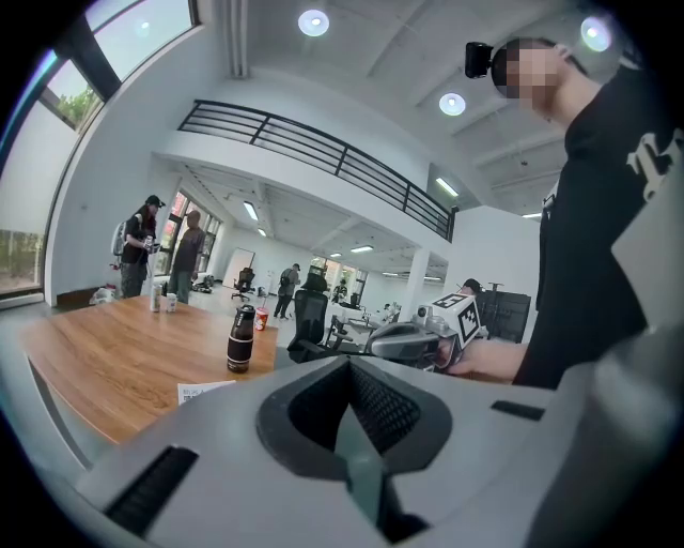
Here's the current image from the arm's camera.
Prompt: the depth at the spot at (470, 199) in centimetres?
Response: 437

Prompt: the depth at the spot at (485, 286) in centimetres?
Response: 255

Prompt: the depth at the spot at (317, 126) in centimetres?
Response: 244

Prompt: the depth at the spot at (376, 273) in centimetres?
Response: 588

Prompt: the depth at the spot at (337, 130) in centimetres?
Response: 258

Prompt: the depth at the spot at (246, 269) in centimetres?
Response: 478

Prompt: Less than 40 cm from the camera: is that where the spot at (391, 326) is? (Y/N)
Response: Y.

Prompt: Distance, the spot at (470, 199) to the spot at (317, 126) in centimetres?
Response: 515

